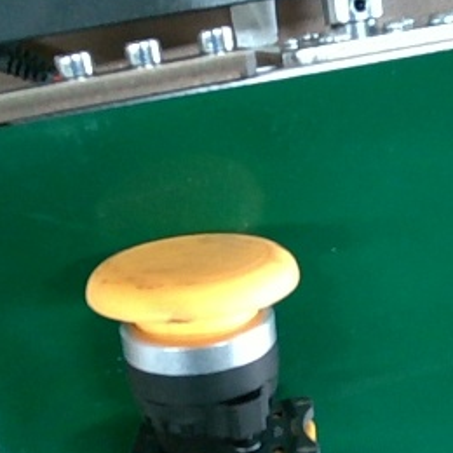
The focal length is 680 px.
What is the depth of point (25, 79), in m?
0.17
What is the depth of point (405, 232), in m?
0.15
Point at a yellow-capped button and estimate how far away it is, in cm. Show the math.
Pixel: (189, 290)
Opposite edges: (87, 289), (293, 289)
Size in pixels = 293 - 87 = 206 px
True size ~ 3.6 cm
Depth = focal length * true size / size in pixels = 680 * 3.6 / 206 = 11.9 cm
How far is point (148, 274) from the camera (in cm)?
12.0
